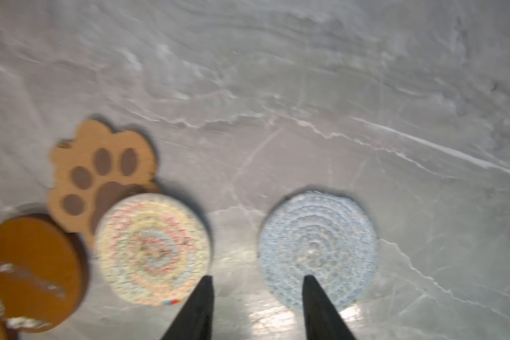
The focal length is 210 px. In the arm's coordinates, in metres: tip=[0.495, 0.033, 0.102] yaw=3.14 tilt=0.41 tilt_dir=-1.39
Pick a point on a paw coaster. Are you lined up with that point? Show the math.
Paw coaster: at (104, 163)
Going straight down, the gripper lands at: (267, 221)
Gap right in the picture: about -0.155 m
Gap up in the picture: about 0.049 m
Picture right, in the arm's axes = (cos(yaw), sin(yaw)) = (cos(3.14), sin(3.14)) = (-1.000, 0.002)
Picture up, in the arm's axes = (-sin(yaw), cos(yaw)) = (-0.002, -1.000)
Move = gap right * picture right + gap up * picture up = -0.155 * (-1.000, 0.002) + 0.049 * (-0.002, -1.000) = (0.155, -0.049) m
Goal = tip + move = (0.495, 0.033) + (0.155, -0.049) = (0.650, -0.016) m
Length of the move = sqrt(0.155^2 + (-0.049)^2) = 0.163 m
Lined up (within 0.02 m)? 0.163 >= 0.02, so no
